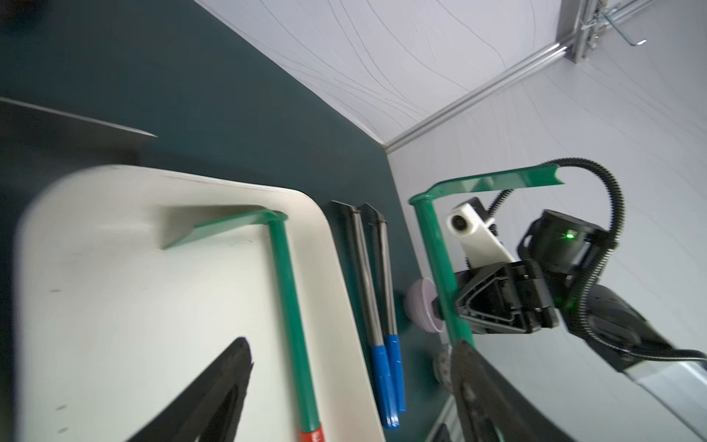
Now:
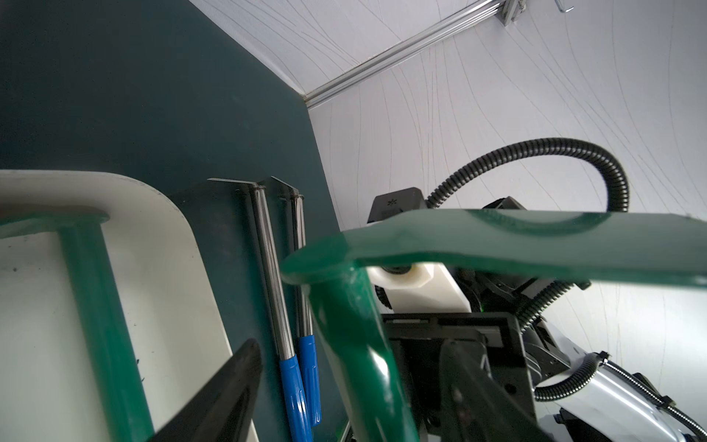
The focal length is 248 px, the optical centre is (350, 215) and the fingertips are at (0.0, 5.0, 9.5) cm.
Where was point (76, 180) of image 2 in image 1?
[274, 192]
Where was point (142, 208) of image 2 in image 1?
[305, 213]
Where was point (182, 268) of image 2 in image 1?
[324, 256]
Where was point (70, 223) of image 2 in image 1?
[273, 220]
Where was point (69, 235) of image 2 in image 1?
[273, 225]
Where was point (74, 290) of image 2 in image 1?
[274, 259]
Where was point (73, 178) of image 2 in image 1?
[272, 191]
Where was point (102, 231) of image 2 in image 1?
[285, 226]
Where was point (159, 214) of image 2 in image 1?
[313, 218]
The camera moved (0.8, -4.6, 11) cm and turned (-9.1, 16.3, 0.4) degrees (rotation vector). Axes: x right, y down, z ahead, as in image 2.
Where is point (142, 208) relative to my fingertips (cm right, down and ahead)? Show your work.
In image 1: (305, 213)
Lens distortion: small
With the camera's turn undone = (305, 213) rotated by (9.1, -16.3, -0.4) degrees = (224, 171)
Parallax in x = 224 - 142 = 82 px
Pixels from centre = 224 - 350 = -126 px
Depth = (focal length · move right - pixels from centre · move ahead) / parallax = (248 · 0.8 - (-126) · 11) / 82 = (198.4 - (-1386)) / 82 = 1584.4 / 82 = 19.3 cm
Right of the camera = (x - centre x) · depth / focal length = (142 - 350) · 19.3 / 248 = -16.2 cm
Down from the camera = (y - centre y) · depth / focal length = (208 - 215) · 19.3 / 248 = -0.5 cm
Offset = (right, down, depth) - fingertips = (-16.2, -0.5, 19.3) - (0.0, 5.0, 9.5) = (-16.2, -5.5, 9.8) cm
Between the fingers? no
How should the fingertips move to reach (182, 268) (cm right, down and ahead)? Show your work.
In image 1: (324, 256)
Lens distortion: small
With the camera's turn undone = (324, 256) rotated by (9.1, -16.3, -0.4) degrees = (249, 218)
Parallax in x = 249 - 182 = 67 px
Pixels from centre = 249 - 350 = -101 px
Depth = (focal length · move right - pixels from centre · move ahead) / parallax = (248 · 0.8 - (-101) · 11) / 67 = (198.4 - (-1111)) / 67 = 1309.4 / 67 = 19.5 cm
Right of the camera ≈ -13.2 cm
Down from the camera ≈ 3.9 cm
Offset = (right, down, depth) - fingertips = (-13.2, 3.9, 19.5) - (0.0, 5.0, 9.5) = (-13.2, -1.1, 10.0) cm
Between the fingers? no
